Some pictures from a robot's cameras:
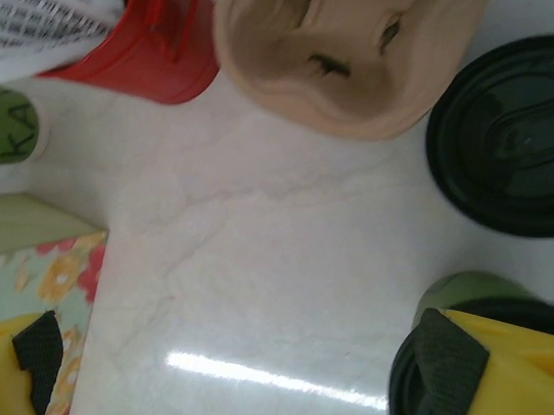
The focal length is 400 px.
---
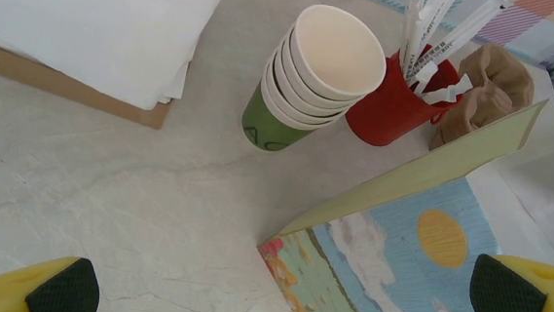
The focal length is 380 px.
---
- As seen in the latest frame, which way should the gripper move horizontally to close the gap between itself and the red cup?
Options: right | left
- right
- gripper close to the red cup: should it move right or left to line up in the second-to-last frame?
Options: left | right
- left
